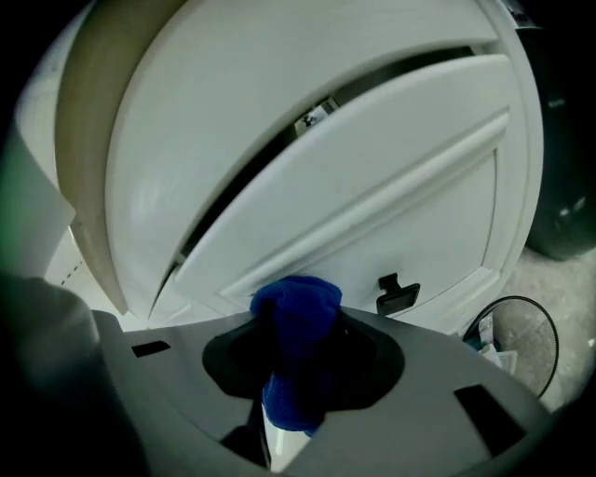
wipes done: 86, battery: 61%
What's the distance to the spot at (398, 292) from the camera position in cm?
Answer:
The spot at (398, 292) sits about 7.9 centimetres away.
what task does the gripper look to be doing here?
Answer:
wiping a white cabinet with a blue cloth
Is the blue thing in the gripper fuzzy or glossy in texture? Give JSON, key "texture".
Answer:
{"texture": "fuzzy"}
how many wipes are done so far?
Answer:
86 wipes
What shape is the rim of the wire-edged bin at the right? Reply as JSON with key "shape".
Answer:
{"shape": "round"}
